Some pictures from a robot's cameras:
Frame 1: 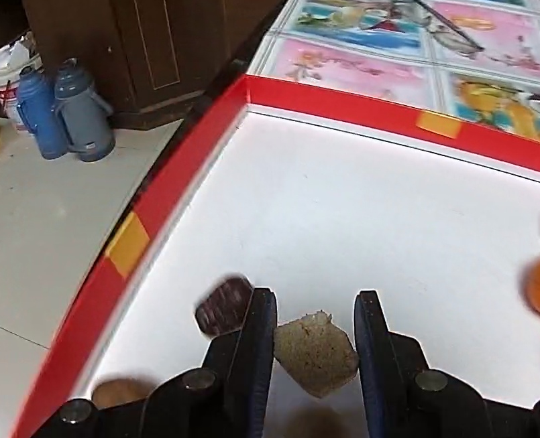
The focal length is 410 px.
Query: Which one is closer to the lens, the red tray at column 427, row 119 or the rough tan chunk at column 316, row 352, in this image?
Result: rough tan chunk
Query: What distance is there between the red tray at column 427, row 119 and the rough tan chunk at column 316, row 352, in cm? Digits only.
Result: 15.9
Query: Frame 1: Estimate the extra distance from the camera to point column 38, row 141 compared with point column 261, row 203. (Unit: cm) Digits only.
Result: 112.5
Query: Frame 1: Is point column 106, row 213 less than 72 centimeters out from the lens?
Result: no
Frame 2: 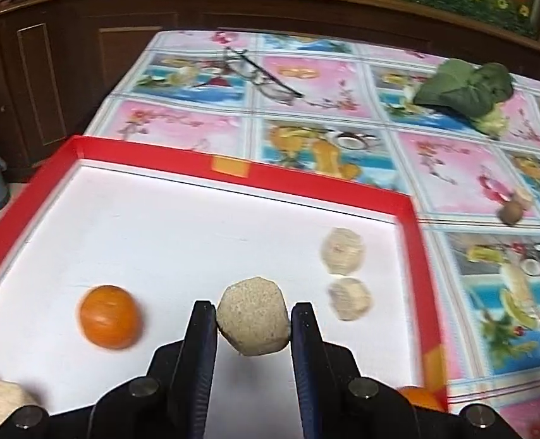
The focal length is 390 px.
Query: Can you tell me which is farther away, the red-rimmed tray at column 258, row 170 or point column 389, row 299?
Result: red-rimmed tray at column 258, row 170
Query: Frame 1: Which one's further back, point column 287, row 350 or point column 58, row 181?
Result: point column 58, row 181
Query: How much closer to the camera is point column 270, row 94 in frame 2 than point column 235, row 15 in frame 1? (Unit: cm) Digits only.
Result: 77.1
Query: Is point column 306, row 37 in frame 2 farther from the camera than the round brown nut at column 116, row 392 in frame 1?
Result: yes
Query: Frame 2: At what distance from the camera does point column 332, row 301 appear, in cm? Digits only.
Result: 21.8
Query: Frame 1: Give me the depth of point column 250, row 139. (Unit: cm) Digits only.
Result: 24.0
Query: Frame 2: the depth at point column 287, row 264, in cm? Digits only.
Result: 23.4
